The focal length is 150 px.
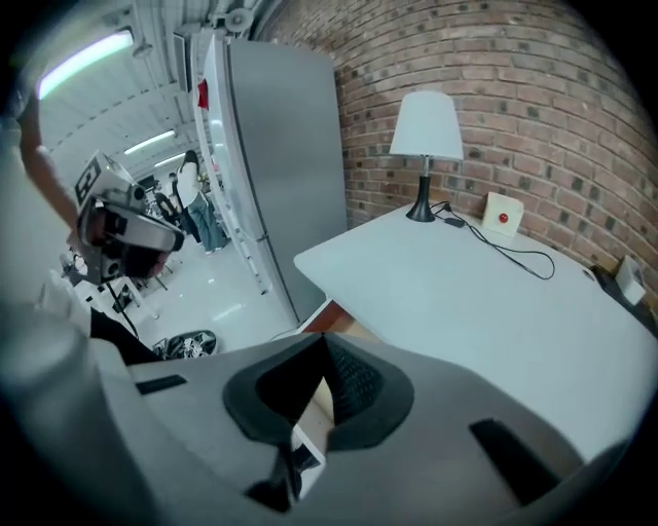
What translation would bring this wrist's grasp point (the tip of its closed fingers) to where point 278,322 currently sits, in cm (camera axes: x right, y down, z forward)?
(-35.2, 41.9, 96.0)

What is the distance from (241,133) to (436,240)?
0.713 meters

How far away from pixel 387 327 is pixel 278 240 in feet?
2.000

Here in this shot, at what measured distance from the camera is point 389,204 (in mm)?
742

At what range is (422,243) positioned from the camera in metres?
0.342

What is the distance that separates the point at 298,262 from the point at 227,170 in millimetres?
564

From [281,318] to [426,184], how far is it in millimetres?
1163

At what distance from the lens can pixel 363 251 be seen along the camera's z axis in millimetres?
347

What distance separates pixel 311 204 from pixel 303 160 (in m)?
0.209

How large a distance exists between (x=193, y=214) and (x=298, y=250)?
232.8cm

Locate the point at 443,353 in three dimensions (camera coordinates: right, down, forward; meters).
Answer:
(0.142, 0.117, 0.144)

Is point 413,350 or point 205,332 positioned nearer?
point 413,350

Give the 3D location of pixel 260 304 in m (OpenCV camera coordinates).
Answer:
(-0.559, 0.394, 1.223)

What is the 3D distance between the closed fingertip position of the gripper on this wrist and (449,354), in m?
0.173

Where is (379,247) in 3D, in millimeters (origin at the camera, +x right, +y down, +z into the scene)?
(125, -26, 354)

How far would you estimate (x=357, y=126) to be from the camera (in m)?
0.649

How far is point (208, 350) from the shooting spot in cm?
79.5

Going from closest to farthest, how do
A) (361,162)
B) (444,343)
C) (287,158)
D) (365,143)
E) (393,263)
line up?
(444,343) < (393,263) < (287,158) < (365,143) < (361,162)

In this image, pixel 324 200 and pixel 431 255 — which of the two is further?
pixel 324 200

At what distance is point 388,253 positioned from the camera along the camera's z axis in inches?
12.95

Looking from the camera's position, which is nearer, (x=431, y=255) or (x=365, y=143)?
(x=431, y=255)

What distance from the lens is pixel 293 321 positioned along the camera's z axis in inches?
37.35

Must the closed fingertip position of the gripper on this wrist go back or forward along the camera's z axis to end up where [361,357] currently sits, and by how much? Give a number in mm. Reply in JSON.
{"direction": "back", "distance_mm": 33}

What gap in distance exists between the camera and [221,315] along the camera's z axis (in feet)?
3.769

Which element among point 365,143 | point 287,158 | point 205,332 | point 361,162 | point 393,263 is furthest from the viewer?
point 205,332

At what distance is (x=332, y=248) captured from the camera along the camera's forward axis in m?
0.376

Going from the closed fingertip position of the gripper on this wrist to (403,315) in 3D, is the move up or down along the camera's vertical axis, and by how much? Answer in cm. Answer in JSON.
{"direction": "down", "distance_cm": 3.0}
